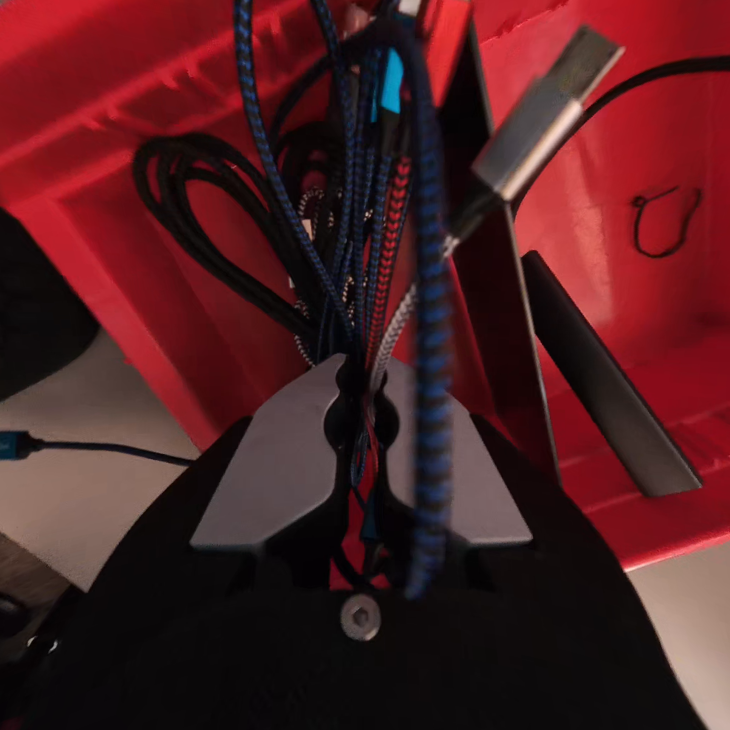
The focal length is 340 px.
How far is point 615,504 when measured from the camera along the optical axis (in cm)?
15.1

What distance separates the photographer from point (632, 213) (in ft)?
0.59

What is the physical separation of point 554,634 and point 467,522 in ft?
0.07

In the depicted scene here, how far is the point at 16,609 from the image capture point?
1.18 meters

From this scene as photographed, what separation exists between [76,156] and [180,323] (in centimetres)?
7.0

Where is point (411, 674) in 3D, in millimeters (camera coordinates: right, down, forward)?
(6, 40, 43)

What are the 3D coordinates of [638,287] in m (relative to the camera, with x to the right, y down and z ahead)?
(0.155, -0.043, 0.194)

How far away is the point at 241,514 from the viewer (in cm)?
6.8

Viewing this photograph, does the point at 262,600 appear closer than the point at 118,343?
Yes

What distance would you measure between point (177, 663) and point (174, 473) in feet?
0.69

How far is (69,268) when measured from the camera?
12.8cm

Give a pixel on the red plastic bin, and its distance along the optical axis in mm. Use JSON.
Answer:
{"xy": [673, 306], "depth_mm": 201}

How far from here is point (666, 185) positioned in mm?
175

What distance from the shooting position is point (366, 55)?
9.0 centimetres

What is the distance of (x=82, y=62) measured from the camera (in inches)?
2.96

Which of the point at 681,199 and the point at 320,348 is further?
the point at 681,199

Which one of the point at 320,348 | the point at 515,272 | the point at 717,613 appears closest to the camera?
the point at 515,272

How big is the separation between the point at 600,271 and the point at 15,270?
0.29 metres
